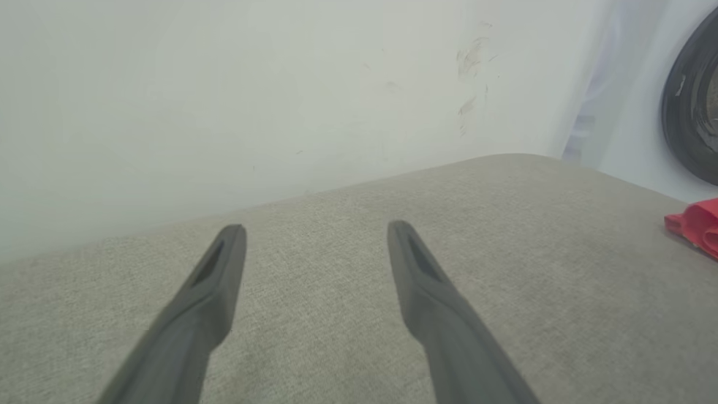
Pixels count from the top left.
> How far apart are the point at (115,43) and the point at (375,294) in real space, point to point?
35.2 cm
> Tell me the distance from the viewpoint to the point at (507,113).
80.1 cm
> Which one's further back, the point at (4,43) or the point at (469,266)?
The point at (4,43)
